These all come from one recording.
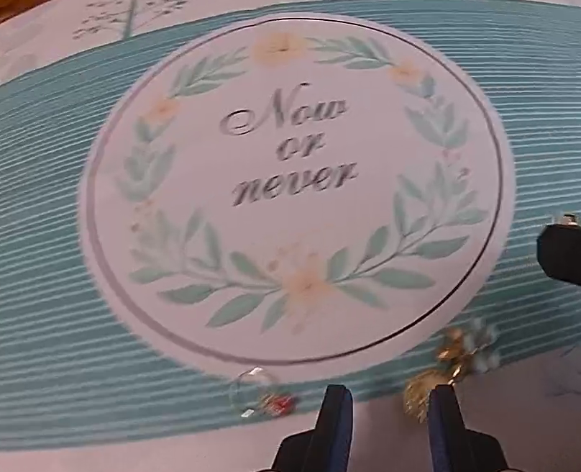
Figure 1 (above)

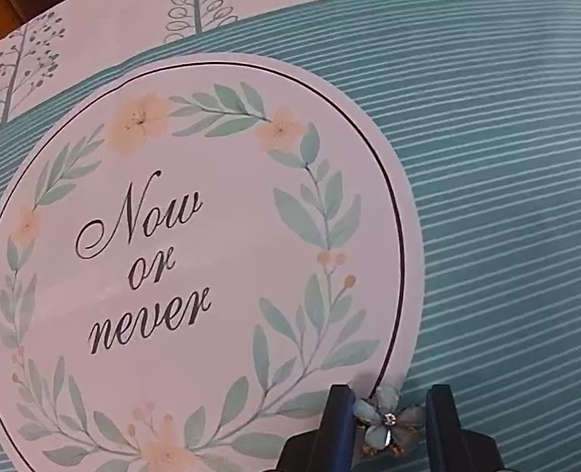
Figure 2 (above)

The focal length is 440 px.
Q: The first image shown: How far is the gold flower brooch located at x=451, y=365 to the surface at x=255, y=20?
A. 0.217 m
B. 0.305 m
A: A
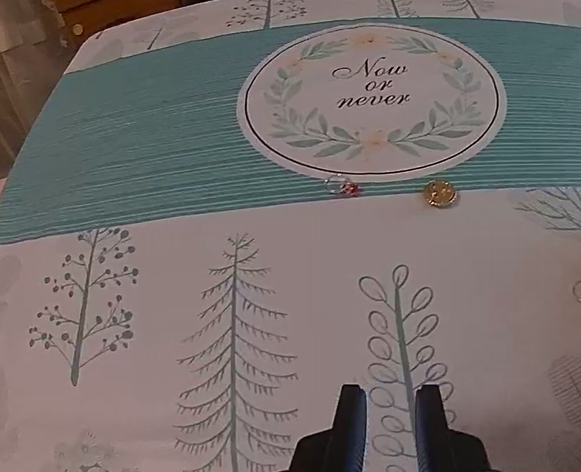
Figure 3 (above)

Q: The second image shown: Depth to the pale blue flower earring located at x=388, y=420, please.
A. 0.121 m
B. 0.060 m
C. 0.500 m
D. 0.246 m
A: A
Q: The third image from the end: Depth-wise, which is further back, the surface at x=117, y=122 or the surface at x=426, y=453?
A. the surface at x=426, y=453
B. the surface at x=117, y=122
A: B
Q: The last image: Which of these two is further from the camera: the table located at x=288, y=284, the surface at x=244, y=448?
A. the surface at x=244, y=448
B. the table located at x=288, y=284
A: B
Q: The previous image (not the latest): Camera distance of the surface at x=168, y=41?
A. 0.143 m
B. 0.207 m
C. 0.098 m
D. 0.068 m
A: B
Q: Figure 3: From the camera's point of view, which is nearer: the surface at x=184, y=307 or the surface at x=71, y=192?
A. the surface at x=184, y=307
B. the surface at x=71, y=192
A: A
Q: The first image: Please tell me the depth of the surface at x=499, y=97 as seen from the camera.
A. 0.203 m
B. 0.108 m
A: A
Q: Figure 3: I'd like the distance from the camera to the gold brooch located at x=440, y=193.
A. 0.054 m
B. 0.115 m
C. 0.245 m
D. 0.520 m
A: C
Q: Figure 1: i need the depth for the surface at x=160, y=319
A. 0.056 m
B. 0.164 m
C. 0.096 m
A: B
